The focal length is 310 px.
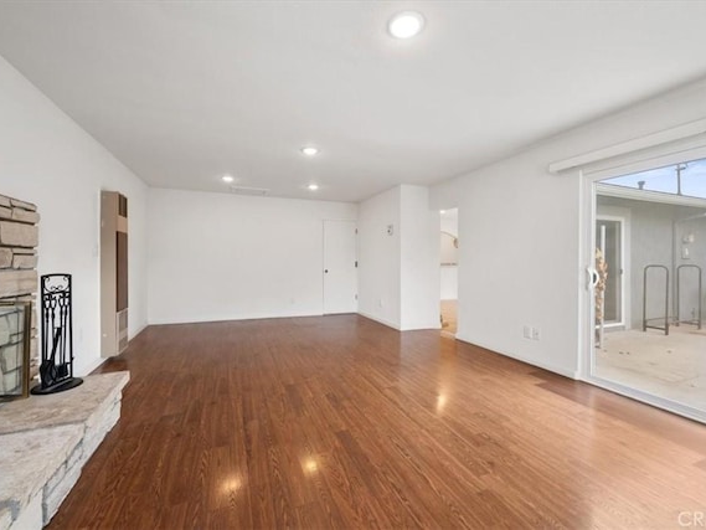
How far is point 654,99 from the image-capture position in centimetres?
242

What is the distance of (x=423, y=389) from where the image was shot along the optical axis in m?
2.82

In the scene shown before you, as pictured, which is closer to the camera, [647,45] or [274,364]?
[647,45]

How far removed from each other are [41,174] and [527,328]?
184 inches

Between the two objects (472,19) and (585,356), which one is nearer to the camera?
(472,19)

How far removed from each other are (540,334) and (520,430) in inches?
62.4

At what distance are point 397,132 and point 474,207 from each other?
187 cm

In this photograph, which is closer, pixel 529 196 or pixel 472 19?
pixel 472 19

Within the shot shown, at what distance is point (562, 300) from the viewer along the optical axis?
3173 millimetres

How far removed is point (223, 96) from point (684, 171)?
3567 millimetres

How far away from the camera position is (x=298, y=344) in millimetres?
4312

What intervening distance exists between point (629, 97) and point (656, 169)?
2.08ft

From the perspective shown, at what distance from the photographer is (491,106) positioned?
2.53m

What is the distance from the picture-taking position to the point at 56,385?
1992mm

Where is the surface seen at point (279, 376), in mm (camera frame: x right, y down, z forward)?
(-725, 1104, 3095)

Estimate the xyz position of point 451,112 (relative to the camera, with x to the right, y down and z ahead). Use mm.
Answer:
(824, -1284, 2642)

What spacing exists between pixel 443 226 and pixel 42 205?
8.11 metres

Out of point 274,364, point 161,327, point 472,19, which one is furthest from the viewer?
point 161,327

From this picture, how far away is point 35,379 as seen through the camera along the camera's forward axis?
2061 millimetres

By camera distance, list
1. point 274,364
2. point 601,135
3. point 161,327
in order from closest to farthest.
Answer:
point 601,135
point 274,364
point 161,327

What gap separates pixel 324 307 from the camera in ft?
21.6

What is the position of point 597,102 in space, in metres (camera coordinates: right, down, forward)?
(1.92, -1.28, 2.48)

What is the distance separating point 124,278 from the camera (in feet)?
12.6
